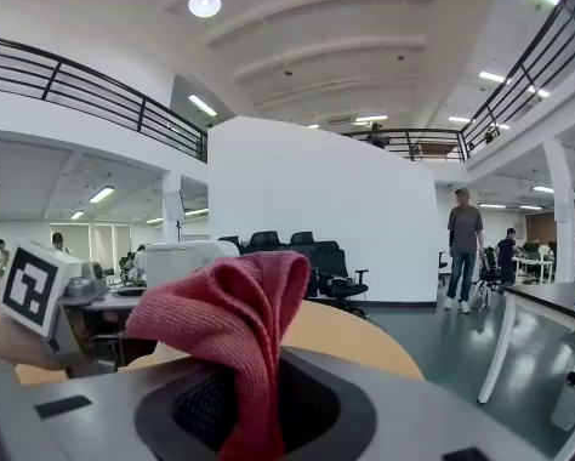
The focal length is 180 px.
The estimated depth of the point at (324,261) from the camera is 2.661 m.
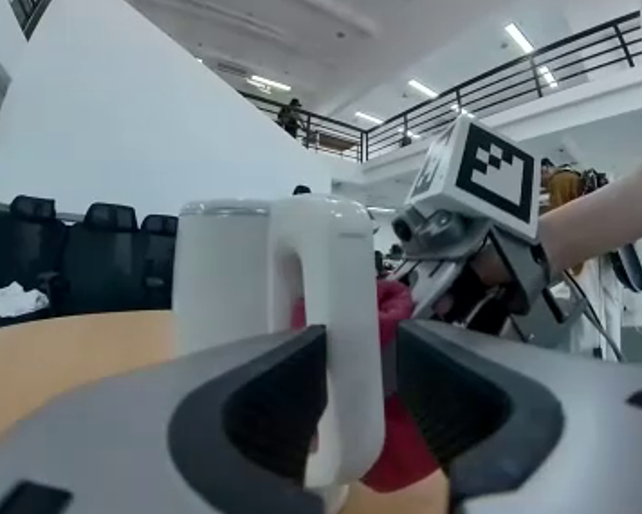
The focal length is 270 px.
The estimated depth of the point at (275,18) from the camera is 4.651 m.
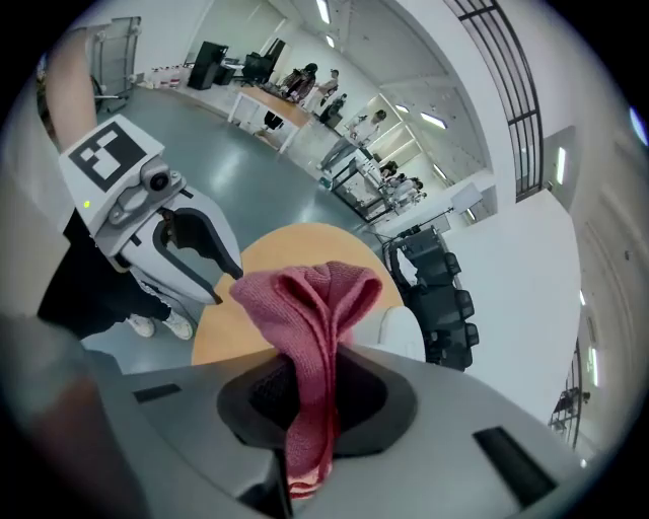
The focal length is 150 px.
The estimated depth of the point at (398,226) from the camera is 2.752 m.
